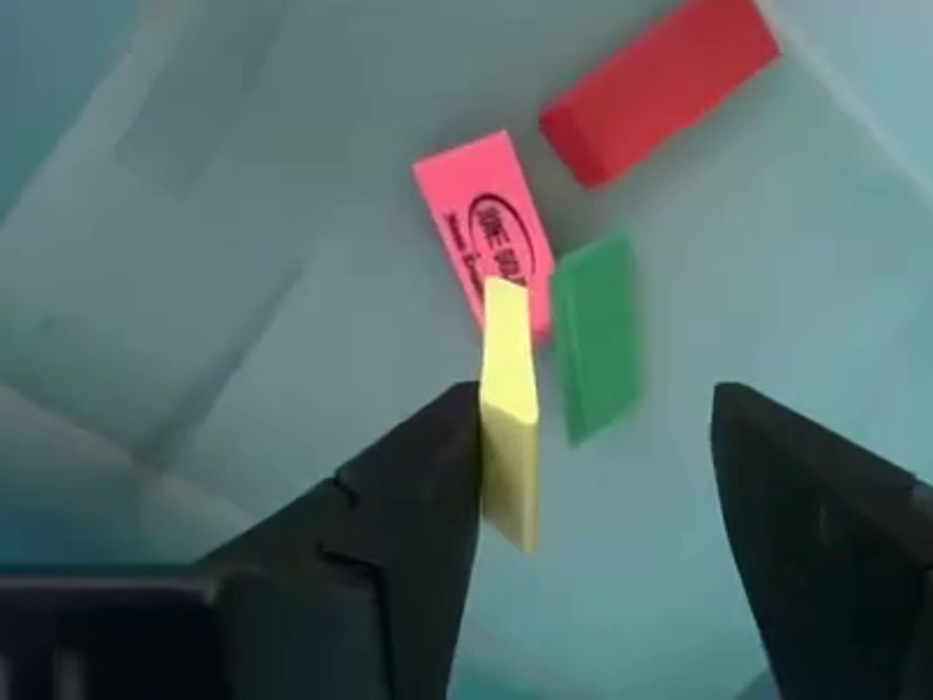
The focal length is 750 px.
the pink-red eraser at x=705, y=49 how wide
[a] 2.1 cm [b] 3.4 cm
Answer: a
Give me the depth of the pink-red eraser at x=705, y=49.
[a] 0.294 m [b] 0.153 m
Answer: b
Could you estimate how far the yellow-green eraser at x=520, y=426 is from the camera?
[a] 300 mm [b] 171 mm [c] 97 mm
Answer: c
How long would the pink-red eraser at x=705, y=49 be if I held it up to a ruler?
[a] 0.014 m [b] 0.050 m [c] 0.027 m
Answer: b
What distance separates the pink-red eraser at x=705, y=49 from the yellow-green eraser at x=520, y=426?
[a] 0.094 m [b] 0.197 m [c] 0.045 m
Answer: a
